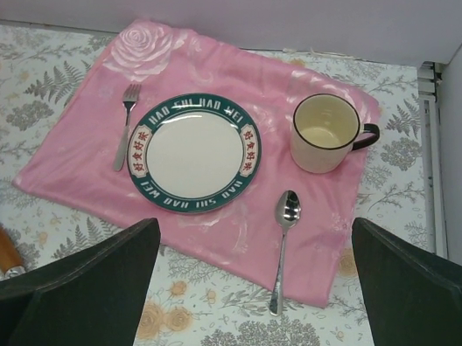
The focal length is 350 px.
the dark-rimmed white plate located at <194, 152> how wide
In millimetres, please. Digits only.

200

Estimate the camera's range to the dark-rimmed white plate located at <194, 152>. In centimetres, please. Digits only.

52.7

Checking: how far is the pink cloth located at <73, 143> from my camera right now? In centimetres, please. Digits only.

53.0

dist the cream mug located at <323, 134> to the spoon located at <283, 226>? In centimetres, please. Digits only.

15.4

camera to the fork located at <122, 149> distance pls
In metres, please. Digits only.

0.532

